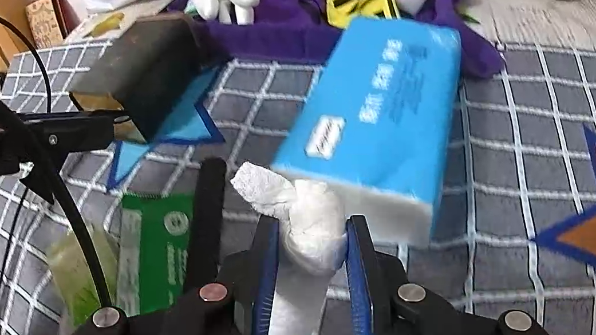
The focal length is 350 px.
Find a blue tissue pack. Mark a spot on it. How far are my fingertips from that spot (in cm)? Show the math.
Where the fingertips would meet: pixel (315, 233), depth ≈ 12.9 cm
Blue tissue pack: pixel (370, 132), depth ≈ 18.3 cm
Forward = object depth - fingertip depth = 18.3 - 12.9 = 5.4 cm
Right of the fingertips ≈ 2.9 cm
Down from the fingertips ≈ -3.8 cm
Total distance = √(forward² + right² + down²) = √(5.4² + 2.9² + (-3.8)²) = 7.2 cm
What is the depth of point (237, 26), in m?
0.32
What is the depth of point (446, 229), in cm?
19.6
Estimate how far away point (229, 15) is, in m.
0.37
